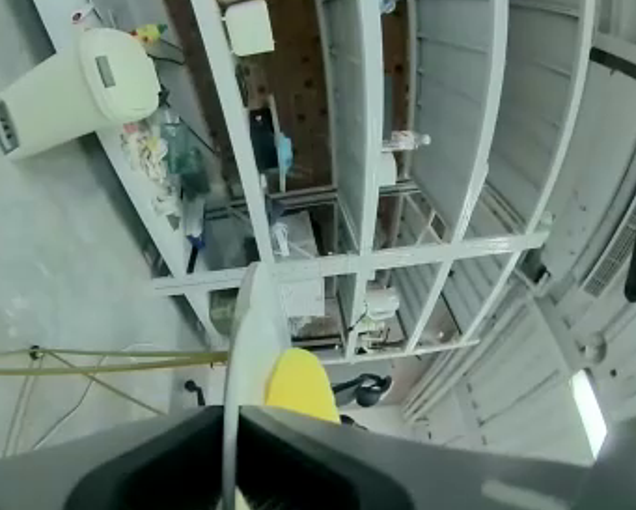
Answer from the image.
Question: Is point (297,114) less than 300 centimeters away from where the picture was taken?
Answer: Yes.

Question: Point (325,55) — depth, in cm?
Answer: ~112.7 centimeters.

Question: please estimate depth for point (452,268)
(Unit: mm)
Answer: ~2045 millimeters.

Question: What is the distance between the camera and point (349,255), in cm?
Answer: ~121.1 centimeters.

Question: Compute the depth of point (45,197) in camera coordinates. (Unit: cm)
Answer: ~53.6 centimeters.

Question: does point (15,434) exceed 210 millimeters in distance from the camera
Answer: Yes.

